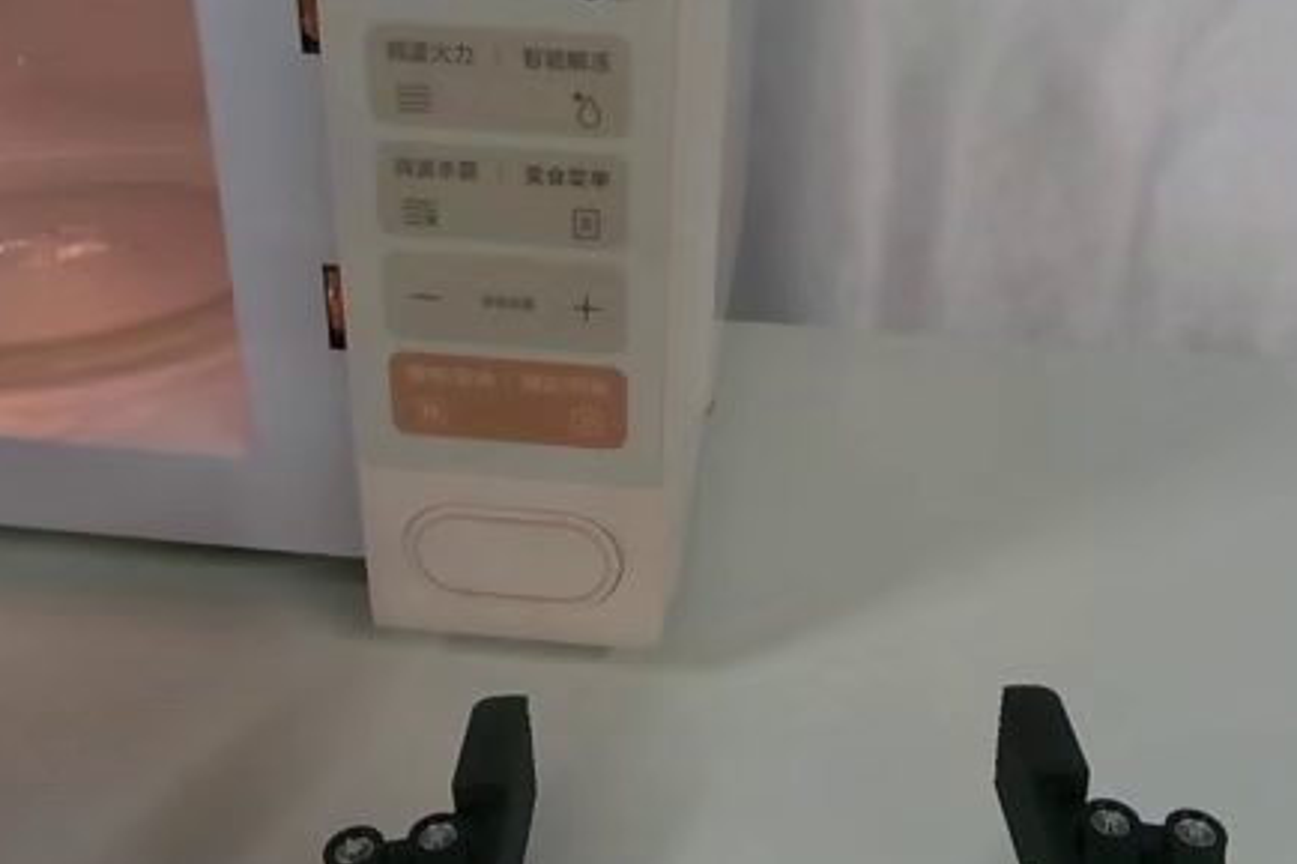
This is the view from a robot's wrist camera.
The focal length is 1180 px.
- the large cream pill-shaped button length: 0.057 m
- estimated depth of the large cream pill-shaped button: 0.308 m
